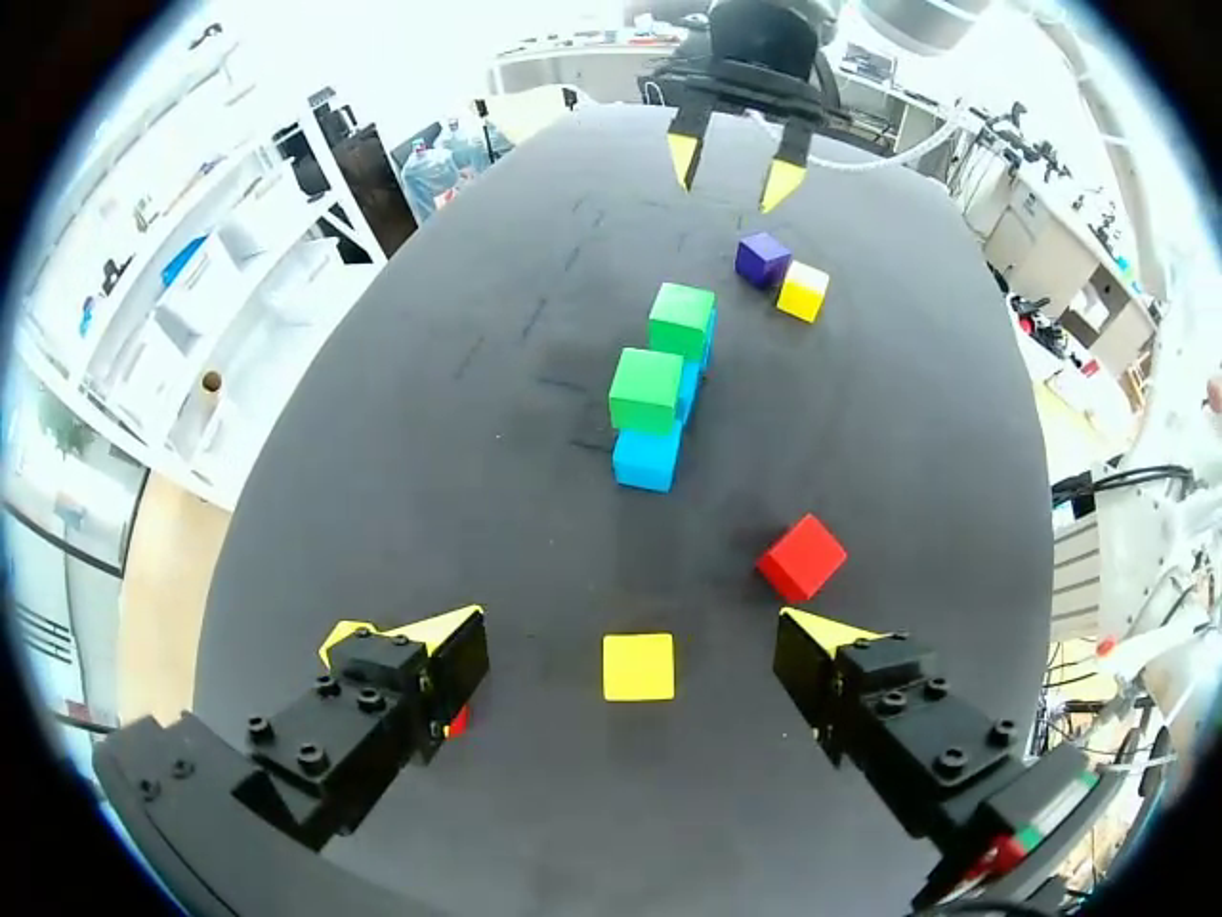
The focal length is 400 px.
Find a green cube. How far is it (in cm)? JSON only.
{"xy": [642, 396], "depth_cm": 17.8}
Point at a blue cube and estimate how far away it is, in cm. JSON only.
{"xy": [642, 459], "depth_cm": 19.7}
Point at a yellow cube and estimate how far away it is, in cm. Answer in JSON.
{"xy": [638, 660], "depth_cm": 16.2}
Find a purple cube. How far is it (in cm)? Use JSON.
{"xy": [760, 262], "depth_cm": 26.2}
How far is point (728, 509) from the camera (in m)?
0.217
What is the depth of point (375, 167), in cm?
116.9
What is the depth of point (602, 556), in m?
0.210
